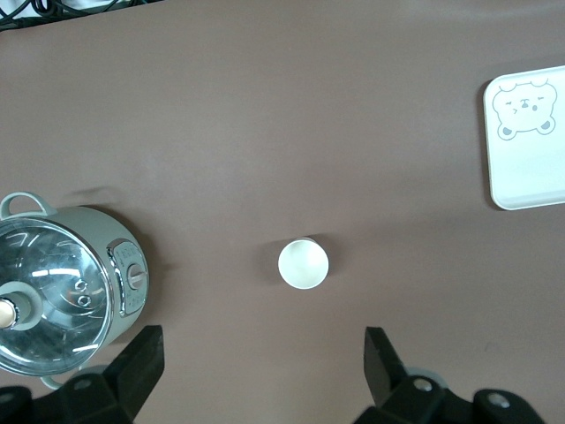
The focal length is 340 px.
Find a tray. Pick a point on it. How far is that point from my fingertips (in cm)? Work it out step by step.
Where the fingertips would meet: pixel (263, 345), depth ~ 16.4 cm
Tray: pixel (524, 103), depth ~ 56.1 cm
Forward = object depth - fingertip depth = 56.1 - 16.4 = 39.7 cm
Right of the fingertips ~ 40.6 cm
Down from the fingertips ~ -24.7 cm
Straight-line distance = sqrt(forward**2 + right**2 + down**2) = sqrt(39.7**2 + 40.6**2 + (-24.7)**2) = 61.9 cm
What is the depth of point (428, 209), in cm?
59.0
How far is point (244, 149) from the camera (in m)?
0.592
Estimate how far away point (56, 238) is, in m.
0.525
